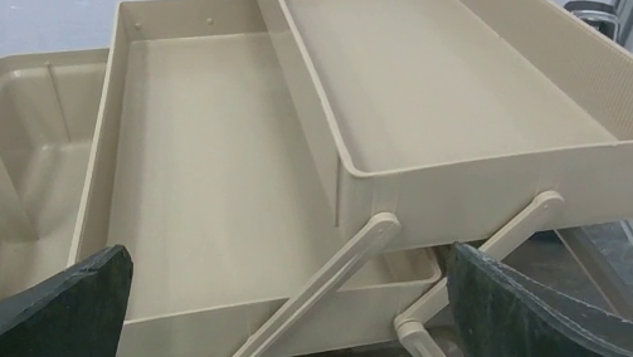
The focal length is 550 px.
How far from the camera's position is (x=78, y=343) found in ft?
0.364

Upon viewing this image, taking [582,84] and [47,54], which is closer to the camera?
[582,84]

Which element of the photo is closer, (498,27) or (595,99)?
(595,99)

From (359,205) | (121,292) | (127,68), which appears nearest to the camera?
(121,292)

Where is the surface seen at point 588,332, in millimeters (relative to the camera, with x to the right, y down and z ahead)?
(43, 24, 86)

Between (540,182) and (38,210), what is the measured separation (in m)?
0.455

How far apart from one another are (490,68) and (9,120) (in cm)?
44.1

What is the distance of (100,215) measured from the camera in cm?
29.7

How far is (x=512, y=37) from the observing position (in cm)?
37.5

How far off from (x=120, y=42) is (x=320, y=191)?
0.232 m

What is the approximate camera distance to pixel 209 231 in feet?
1.036

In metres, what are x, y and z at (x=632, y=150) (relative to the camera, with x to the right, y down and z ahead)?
(0.122, -0.011, 0.215)

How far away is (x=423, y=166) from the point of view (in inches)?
7.77

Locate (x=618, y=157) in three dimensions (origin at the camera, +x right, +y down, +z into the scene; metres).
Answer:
(0.117, -0.008, 0.216)

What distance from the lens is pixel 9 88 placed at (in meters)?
0.526

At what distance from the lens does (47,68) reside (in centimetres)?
54.1

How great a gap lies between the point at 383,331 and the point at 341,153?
3.86 inches

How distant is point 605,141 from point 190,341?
0.759ft

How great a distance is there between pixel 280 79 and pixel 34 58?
265mm

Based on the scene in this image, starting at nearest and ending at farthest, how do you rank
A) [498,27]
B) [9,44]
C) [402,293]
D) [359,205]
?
1. [359,205]
2. [402,293]
3. [498,27]
4. [9,44]

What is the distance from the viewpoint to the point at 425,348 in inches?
9.89

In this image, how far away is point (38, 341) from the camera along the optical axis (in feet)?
0.305

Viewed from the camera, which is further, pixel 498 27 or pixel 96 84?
pixel 96 84
